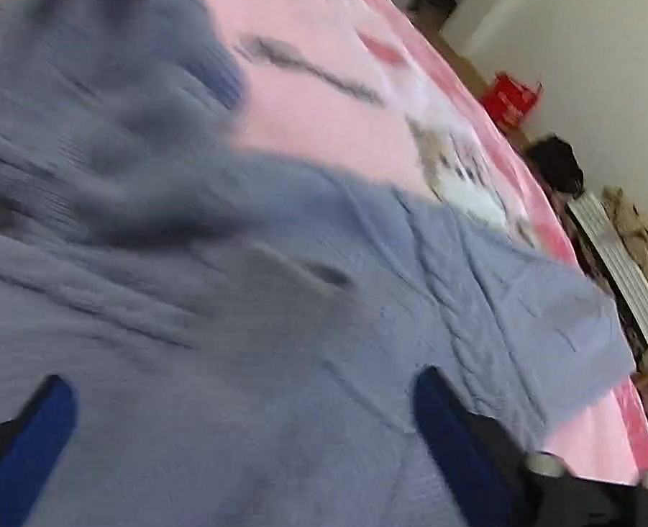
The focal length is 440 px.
Between the dark bag seen at (559, 160) and the red container seen at (512, 100), how far is it (cm)? Round it. Write numbers in words.

Forty-eight centimetres

Find the real distance, not the image one, between point (130, 291) and point (535, 111). (Unit: cm) Round it. Write numbers in words.

Two hundred forty-one centimetres

How far is it from point (584, 174) over to point (138, 109) (cm)? Round it. Write numbers in words.

Two hundred twenty centimetres

What's the camera depth reading for the dark bag seen at (559, 160) (cm)? Round it. Write numbers in words.

One hundred sixty-six centimetres

